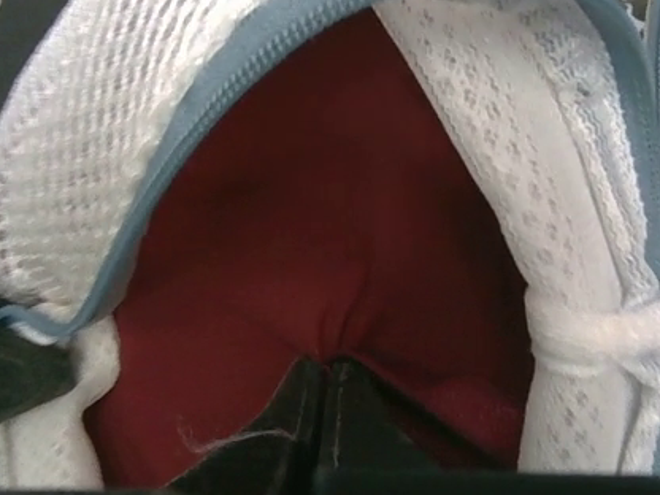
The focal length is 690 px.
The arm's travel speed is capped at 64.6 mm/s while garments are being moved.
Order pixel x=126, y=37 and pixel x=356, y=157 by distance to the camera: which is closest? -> pixel x=126, y=37
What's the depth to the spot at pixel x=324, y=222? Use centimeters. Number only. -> 17.4
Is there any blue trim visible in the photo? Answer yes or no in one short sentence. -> Yes, there is blue trim visible.
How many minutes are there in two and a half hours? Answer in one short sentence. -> There are 150 minutes in two and a half hours.
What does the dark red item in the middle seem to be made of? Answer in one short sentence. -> It seems to be made of soft, smooth cloth.
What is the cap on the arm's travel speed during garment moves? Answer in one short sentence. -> The arm's travel speed is capped at 64.6 mm/s.
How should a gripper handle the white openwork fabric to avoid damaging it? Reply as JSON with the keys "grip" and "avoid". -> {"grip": "gentle pinch on a thicker folded part", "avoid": "snagging or pulling on the small holes"}
